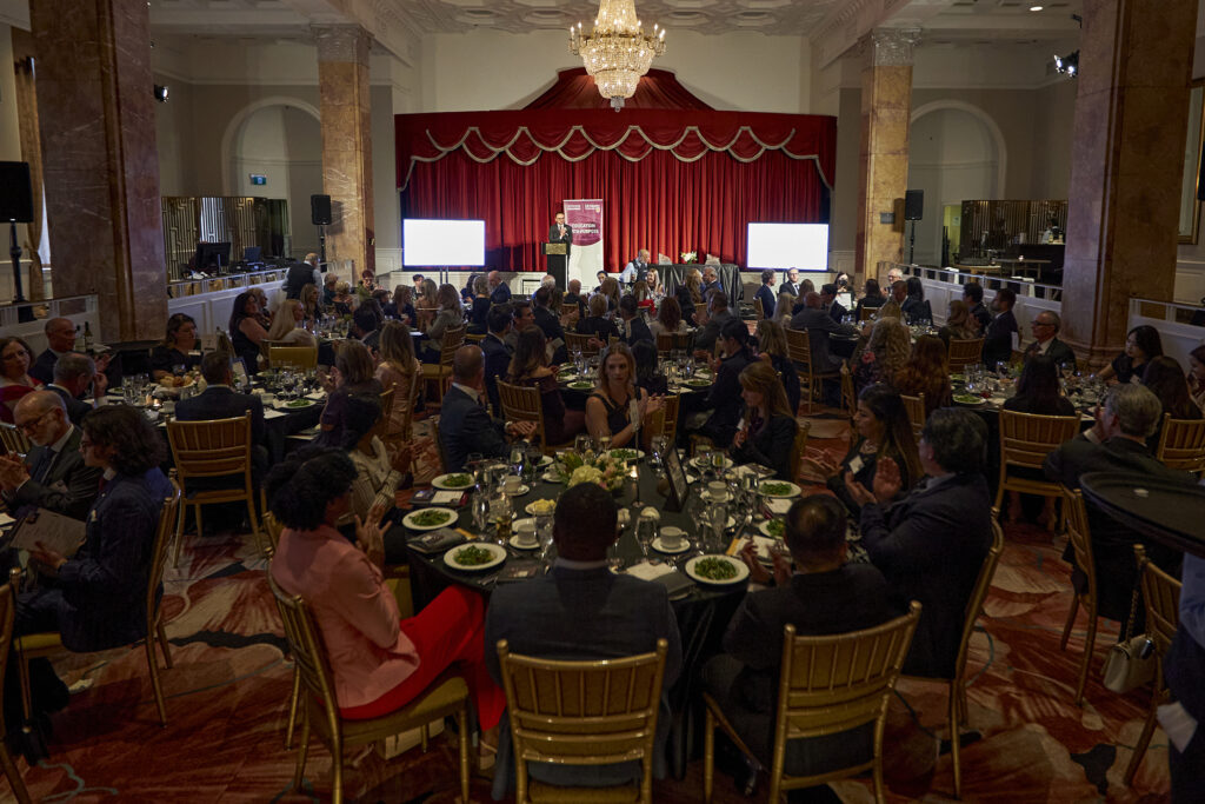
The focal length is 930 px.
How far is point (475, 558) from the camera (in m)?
3.299
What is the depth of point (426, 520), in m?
3.711
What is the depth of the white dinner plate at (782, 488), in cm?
401.8
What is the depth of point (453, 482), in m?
4.250
